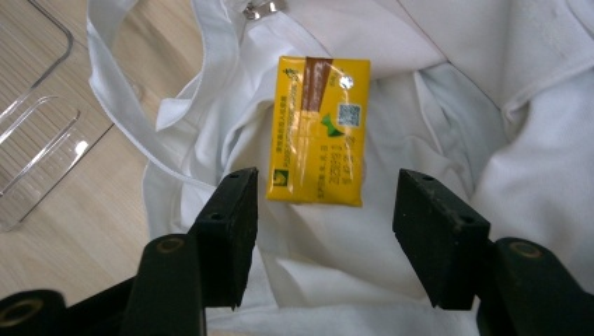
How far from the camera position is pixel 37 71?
0.820ft

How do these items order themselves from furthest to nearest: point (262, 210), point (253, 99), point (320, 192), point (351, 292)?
point (262, 210) > point (253, 99) > point (351, 292) > point (320, 192)

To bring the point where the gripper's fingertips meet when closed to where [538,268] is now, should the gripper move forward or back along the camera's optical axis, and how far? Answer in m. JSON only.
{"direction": "back", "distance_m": 0.053}

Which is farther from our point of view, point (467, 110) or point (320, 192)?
point (467, 110)

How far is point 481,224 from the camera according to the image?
6.8 centimetres

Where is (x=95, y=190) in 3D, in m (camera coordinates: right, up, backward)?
(-0.157, -0.017, -0.237)

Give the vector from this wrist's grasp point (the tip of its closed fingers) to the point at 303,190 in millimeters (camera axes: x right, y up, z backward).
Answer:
(-6, -2, -13)

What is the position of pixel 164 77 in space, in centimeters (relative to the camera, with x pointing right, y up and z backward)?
(-10.7, 7.3, -24.6)

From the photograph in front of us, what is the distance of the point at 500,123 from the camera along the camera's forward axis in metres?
0.190

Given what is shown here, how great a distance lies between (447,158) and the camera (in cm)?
21.1

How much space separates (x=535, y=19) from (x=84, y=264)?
318mm

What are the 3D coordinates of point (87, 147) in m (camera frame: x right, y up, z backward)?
(-0.166, 0.016, -0.241)

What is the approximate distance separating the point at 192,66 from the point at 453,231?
23.6cm

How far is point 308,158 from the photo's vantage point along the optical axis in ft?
0.412

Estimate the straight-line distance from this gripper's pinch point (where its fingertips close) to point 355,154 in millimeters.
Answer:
23

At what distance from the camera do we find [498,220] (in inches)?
5.93

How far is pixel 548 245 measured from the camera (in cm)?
14.0

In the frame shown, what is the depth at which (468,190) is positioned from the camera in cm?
21.1

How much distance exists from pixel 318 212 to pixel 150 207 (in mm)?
114

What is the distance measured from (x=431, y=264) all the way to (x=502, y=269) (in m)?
0.019

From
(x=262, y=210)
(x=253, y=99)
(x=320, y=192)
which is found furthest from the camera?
(x=262, y=210)

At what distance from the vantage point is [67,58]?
25.1 cm

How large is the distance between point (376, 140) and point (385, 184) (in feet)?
0.110

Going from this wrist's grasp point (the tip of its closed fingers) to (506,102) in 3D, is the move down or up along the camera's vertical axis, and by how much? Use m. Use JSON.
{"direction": "up", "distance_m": 0.038}

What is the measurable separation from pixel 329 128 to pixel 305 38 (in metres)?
0.113

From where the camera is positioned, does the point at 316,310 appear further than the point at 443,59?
No

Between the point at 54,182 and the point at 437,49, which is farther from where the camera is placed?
the point at 54,182
